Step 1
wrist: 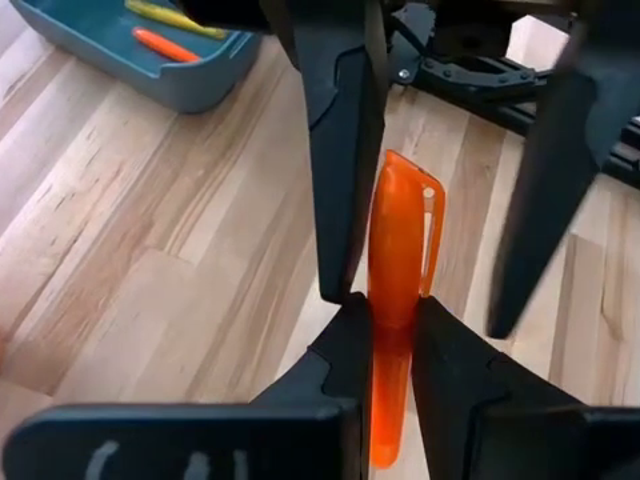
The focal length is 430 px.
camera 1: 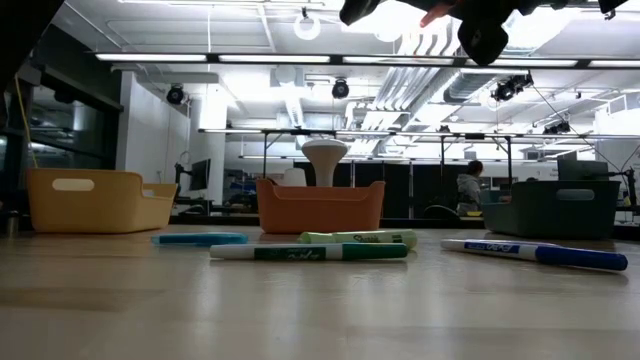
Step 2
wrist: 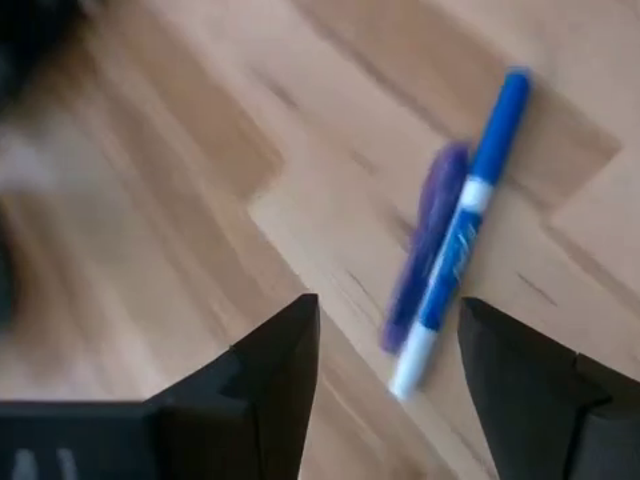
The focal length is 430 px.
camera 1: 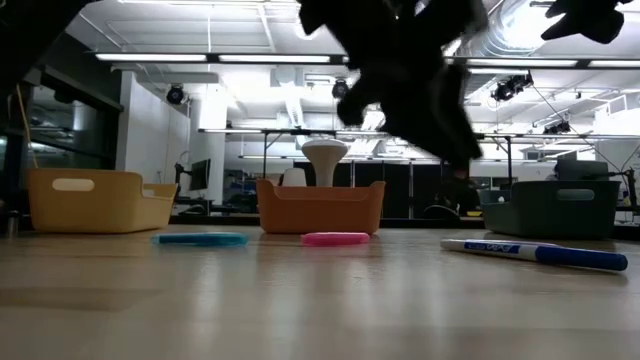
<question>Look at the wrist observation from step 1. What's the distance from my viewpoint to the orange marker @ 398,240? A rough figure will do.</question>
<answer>9 centimeters or so.</answer>
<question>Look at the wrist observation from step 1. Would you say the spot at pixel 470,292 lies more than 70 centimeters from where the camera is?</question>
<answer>No.</answer>
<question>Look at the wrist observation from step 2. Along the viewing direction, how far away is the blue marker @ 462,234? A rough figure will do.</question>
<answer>About 17 centimeters.</answer>
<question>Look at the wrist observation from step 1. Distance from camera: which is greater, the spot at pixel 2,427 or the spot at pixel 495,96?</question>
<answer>The spot at pixel 495,96 lies farther out.</answer>
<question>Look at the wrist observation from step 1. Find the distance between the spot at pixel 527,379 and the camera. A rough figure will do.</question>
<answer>I'd say 6 centimeters.</answer>
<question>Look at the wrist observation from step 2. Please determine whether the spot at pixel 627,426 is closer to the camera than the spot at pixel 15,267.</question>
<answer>Yes.</answer>
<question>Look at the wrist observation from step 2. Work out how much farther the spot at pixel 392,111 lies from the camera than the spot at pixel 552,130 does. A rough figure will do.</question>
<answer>Close to 3 centimeters.</answer>
